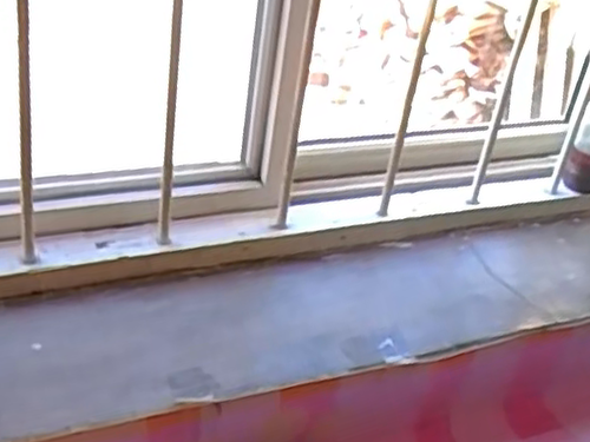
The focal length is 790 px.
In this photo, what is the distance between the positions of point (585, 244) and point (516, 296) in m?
0.22

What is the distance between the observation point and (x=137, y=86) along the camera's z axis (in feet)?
3.52

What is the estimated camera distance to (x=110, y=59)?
1023 mm

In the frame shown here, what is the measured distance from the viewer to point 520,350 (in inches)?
40.36

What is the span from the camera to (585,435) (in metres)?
1.06

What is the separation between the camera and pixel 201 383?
0.88 m

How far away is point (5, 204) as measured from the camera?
0.99m

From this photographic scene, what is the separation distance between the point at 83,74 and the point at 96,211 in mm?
180

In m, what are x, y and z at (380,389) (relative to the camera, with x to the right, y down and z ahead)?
(0.103, 0.203, 0.955)

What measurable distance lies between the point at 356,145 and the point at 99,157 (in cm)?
37.8

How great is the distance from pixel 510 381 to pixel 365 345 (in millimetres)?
230

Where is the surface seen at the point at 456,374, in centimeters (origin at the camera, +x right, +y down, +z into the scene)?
(20.3, 19.3, 99.2)

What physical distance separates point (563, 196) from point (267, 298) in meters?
0.53

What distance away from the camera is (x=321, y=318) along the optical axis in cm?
100.1

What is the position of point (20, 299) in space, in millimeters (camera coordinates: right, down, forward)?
(-325, 93, 954)

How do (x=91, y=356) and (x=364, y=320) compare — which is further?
(x=364, y=320)

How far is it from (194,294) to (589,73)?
0.67 metres

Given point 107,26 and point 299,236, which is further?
point 299,236

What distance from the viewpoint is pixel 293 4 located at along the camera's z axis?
91.7 cm

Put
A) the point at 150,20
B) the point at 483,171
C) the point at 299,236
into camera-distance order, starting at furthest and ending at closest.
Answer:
the point at 483,171, the point at 299,236, the point at 150,20

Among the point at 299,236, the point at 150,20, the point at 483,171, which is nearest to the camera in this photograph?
the point at 150,20

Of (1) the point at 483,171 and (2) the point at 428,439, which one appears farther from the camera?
(1) the point at 483,171

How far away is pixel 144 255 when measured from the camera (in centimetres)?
101.5
